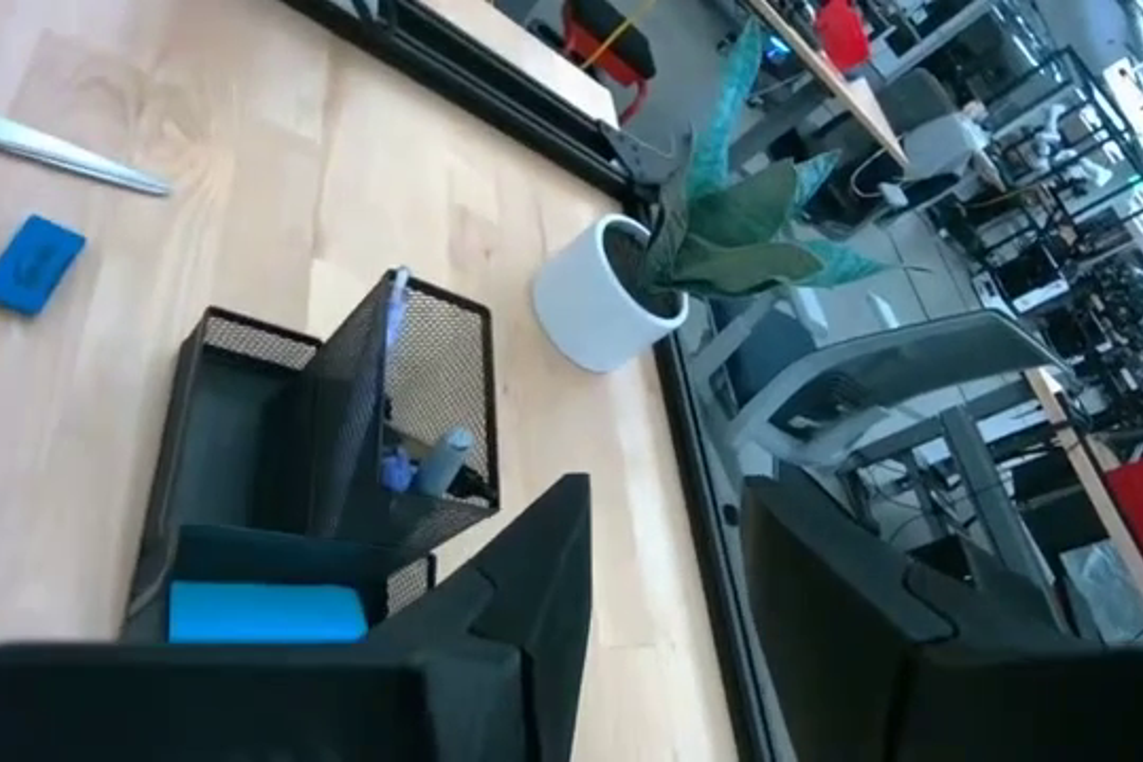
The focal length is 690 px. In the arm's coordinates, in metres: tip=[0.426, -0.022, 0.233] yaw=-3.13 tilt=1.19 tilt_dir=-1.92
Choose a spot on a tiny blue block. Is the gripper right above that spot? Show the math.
Tiny blue block: at (32, 263)
Spot straight below the gripper: (191, 743)
Gap right in the image ≈ -0.122 m
Gap up in the image ≈ 0.155 m
Image right, in the arm's axes = (cos(yaw), sin(yaw)) = (cos(-3.13), sin(-3.13)) = (-1.000, -0.012)
Image up, in the arm's axes = (-sin(yaw), cos(yaw)) = (0.012, -1.000)
Move = gap right × image right + gap up × image up = -0.122 × (-1.000, -0.012) + 0.155 × (0.012, -1.000) = (0.124, -0.154) m
Goal = tip + move = (0.426, -0.022) + (0.124, -0.154) = (0.550, -0.176) m
Distance to move = √(0.124² + (-0.154)²) = 0.198 m
Lined up (within 0.02 m)? 0.198 ≥ 0.02, so no
